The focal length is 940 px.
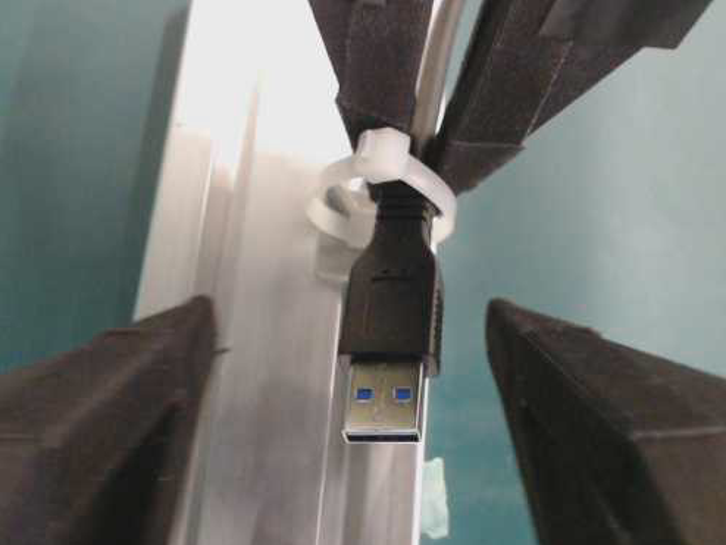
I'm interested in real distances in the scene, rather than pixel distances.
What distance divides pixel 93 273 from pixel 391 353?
0.101m

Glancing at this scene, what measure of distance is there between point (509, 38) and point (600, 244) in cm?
11.7

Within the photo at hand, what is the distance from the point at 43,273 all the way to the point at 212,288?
0.044m

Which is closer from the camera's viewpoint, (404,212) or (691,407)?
(691,407)

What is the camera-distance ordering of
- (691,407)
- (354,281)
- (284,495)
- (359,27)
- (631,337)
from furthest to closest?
(631,337) → (284,495) → (354,281) → (359,27) → (691,407)

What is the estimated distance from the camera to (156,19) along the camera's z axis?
0.238 m

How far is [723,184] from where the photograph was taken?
234 millimetres

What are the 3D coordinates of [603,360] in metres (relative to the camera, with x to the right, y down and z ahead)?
(0.029, 0.011, 0.112)

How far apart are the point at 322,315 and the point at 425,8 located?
0.089 m

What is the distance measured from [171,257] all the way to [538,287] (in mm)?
85

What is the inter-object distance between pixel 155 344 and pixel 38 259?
10.2cm

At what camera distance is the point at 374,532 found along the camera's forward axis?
18.0 centimetres

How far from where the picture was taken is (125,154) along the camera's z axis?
22.4 cm

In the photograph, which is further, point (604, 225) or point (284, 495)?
point (604, 225)

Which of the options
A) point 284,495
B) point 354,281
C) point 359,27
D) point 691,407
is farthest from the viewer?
point 284,495

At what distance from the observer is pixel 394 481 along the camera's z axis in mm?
182

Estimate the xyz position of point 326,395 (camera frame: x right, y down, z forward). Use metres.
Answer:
(-0.007, 0.025, 0.189)

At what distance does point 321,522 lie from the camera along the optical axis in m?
0.181

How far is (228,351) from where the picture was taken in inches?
7.49

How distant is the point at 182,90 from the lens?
0.210 m

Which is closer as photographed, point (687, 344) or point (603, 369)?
point (603, 369)

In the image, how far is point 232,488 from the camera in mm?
181

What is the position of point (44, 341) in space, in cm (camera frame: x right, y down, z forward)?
(-7.0, 1.5, 20.7)
